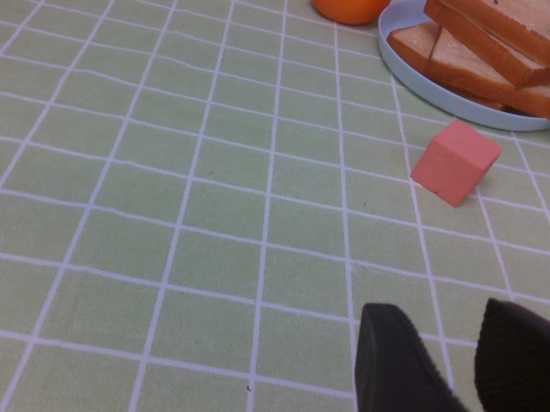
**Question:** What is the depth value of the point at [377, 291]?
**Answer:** 28.5 centimetres

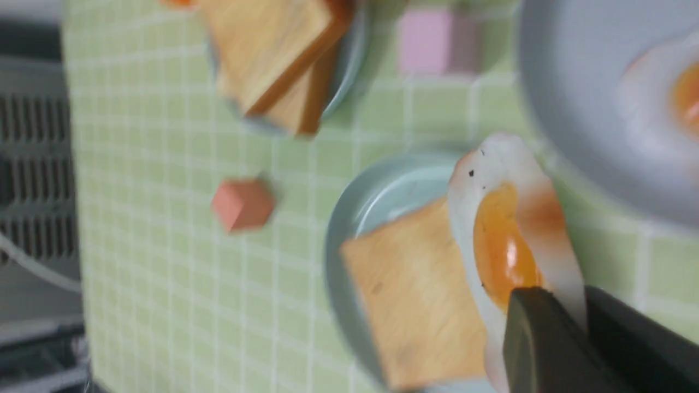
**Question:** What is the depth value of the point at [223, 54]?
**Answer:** 37.0 centimetres

